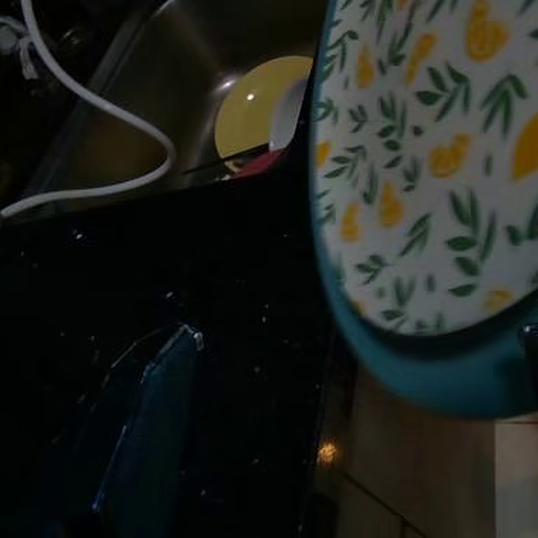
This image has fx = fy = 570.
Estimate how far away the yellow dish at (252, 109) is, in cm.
92.1
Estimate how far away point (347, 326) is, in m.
0.212
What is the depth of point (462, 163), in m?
0.167
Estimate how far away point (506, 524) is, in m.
0.976
